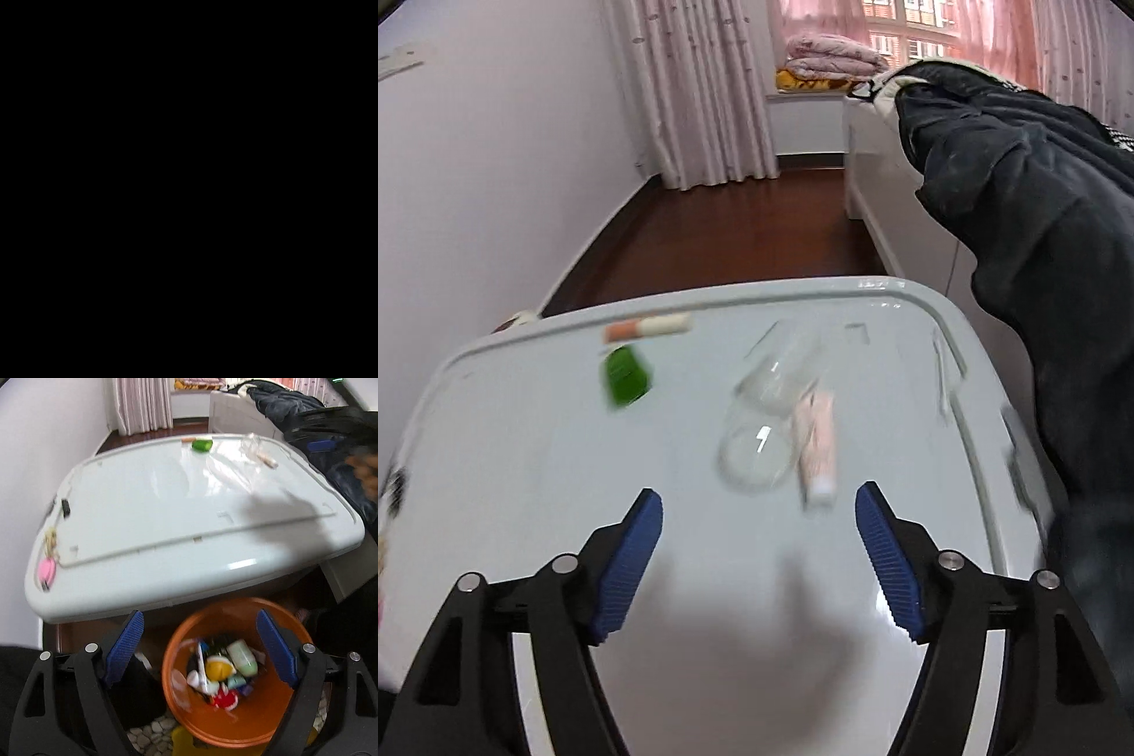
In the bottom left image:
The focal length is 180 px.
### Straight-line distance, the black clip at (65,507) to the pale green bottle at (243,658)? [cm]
Approximately 47.8 cm

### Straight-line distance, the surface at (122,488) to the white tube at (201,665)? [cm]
Approximately 39.2 cm

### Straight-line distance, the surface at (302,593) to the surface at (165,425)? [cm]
Approximately 194.8 cm

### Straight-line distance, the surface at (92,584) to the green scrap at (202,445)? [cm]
Approximately 37.3 cm

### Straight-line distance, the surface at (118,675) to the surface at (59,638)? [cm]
Approximately 61.5 cm

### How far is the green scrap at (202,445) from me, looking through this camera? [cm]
Approximately 35.0 cm

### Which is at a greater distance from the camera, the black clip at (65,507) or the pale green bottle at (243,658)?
The pale green bottle

